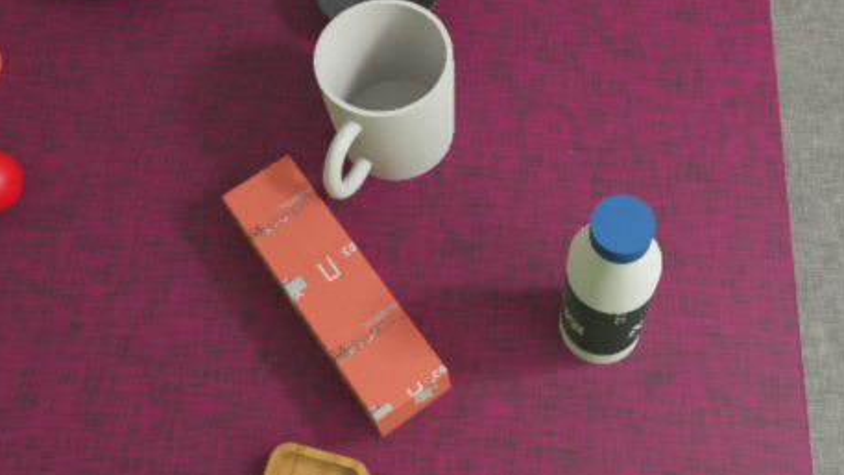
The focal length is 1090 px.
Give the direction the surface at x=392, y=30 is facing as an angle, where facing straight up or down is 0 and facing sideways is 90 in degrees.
88

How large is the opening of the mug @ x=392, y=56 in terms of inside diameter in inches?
2.9

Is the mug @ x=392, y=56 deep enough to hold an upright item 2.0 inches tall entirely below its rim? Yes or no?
Yes

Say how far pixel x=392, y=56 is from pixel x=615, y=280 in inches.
9.3

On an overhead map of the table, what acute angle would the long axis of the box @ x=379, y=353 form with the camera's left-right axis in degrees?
55

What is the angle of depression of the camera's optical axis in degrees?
67

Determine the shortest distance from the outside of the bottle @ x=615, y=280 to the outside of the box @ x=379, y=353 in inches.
2.8

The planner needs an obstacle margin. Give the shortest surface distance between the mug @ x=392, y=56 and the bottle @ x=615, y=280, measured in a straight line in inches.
4.6

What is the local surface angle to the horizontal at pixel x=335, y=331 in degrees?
0

